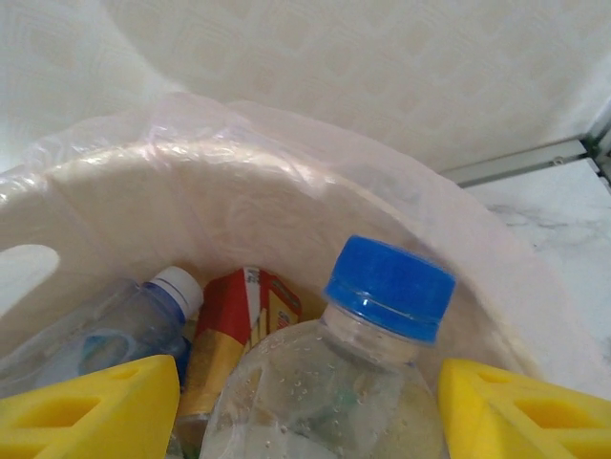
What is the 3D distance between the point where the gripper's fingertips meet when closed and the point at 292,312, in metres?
0.14

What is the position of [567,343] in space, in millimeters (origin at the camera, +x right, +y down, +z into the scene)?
(66, 28, 94)

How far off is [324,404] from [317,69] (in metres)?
0.28

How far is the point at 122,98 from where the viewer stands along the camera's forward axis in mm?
292

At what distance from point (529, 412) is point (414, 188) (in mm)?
68

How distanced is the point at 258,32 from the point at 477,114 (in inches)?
9.78

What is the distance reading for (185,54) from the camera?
269 mm

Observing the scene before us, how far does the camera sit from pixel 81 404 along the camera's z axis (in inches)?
2.78

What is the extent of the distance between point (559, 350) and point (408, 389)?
4.1 centimetres

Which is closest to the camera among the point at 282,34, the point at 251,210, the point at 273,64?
the point at 251,210

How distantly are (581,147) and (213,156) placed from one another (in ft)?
1.63

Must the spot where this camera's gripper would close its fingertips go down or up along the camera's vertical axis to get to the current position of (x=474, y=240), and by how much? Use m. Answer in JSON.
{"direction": "up", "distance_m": 0.034}

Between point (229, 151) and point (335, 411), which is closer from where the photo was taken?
point (335, 411)

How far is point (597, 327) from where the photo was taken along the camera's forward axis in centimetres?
36.1

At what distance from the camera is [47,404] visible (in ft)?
0.23

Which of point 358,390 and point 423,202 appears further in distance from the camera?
point 423,202

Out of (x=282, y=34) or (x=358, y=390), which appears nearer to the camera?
(x=358, y=390)

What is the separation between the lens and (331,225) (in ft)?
0.48

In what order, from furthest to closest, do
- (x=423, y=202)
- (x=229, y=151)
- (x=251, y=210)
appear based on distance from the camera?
(x=251, y=210) > (x=229, y=151) > (x=423, y=202)

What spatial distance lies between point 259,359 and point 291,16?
24.6 centimetres

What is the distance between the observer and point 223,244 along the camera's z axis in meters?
0.21

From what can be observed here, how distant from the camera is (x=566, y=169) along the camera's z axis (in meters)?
0.44

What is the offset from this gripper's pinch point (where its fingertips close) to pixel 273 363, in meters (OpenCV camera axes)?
(-0.008, -0.004, -0.001)

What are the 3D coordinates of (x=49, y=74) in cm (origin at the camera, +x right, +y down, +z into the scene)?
(-18.1, -11.2, 26.2)

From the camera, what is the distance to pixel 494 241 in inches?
4.27

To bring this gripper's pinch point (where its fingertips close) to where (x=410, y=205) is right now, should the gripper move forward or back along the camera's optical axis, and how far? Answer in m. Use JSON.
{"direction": "forward", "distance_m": 0.022}

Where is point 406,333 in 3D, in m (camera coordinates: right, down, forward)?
(0.023, 0.023, 0.085)
